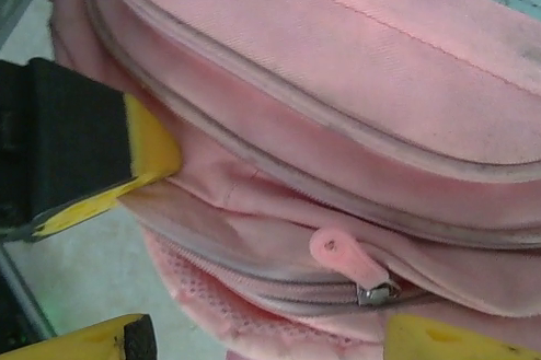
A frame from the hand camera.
Locate the bag with one point. It may not be in the frame, in which case answer 'unknown'.
=> (376, 48)
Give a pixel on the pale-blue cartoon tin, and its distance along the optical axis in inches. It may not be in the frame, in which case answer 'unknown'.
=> unknown
